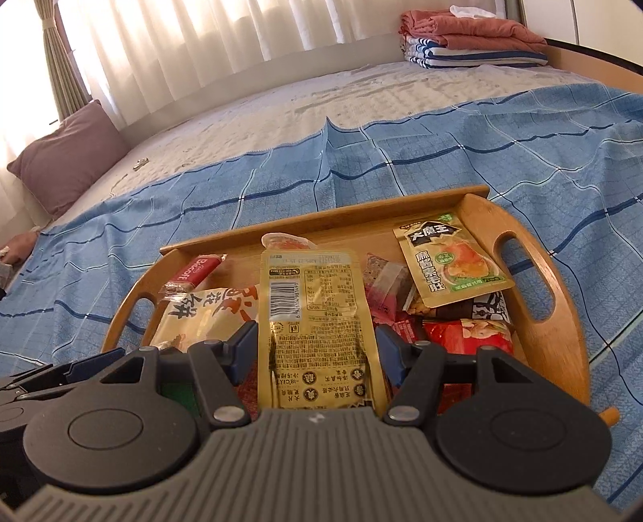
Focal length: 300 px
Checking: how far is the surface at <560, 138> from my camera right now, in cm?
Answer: About 33.7 cm
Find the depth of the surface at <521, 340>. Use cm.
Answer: About 16.2 cm
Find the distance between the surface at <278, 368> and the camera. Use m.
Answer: About 0.126 m
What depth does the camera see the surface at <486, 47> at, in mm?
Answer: About 763 mm
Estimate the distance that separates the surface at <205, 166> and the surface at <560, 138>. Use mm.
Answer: About 694 mm
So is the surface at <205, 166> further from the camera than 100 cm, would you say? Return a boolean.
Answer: False
